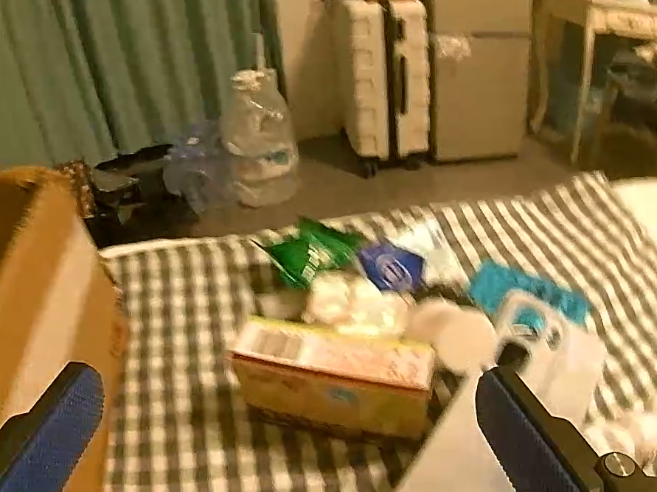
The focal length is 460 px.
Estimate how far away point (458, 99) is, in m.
1.475
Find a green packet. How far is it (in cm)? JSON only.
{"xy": [320, 247], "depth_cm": 34.5}
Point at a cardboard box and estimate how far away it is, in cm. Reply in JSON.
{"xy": [332, 380], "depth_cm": 20.8}
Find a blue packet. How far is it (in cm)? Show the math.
Pixel: (394, 270)
Edges: (357, 255), (421, 280)
Span in pixels = sqrt((421 - 357)^2 + (280 - 255)^2) = 69 px
True span: about 5.0 cm
Distance = focal length * true span / span in pixels = 460 * 5.0 / 69 = 33.3 cm
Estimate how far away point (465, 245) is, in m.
0.354
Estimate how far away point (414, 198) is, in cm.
150.3
